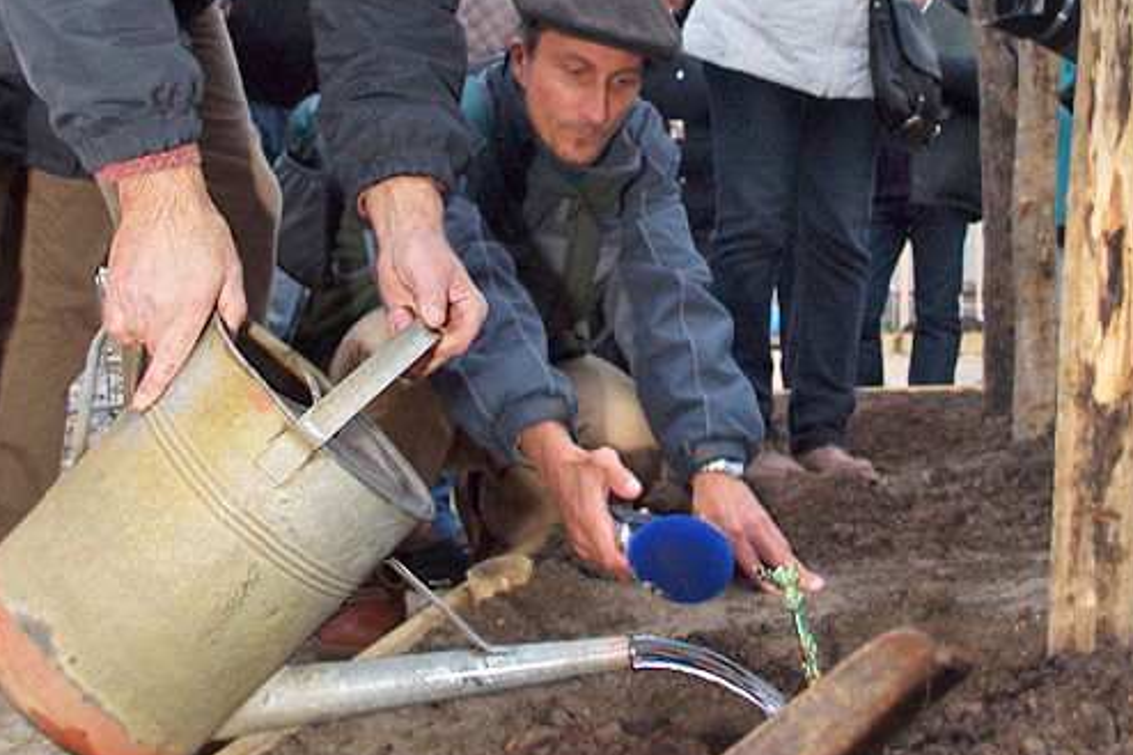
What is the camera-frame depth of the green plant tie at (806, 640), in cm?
164.6
